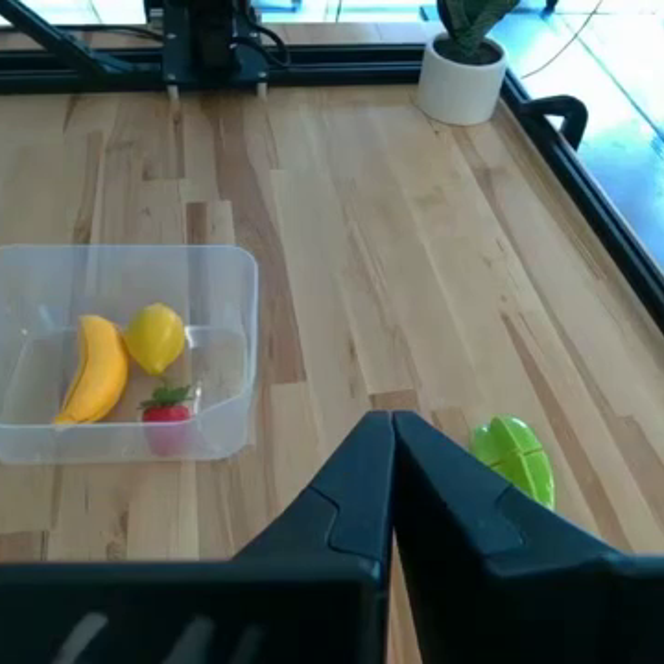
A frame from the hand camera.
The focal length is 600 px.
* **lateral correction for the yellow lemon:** Left 0.141 meters
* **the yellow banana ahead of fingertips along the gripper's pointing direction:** 0.291 meters
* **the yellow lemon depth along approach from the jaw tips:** 0.314 meters
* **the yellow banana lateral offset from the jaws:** Left 0.181 meters
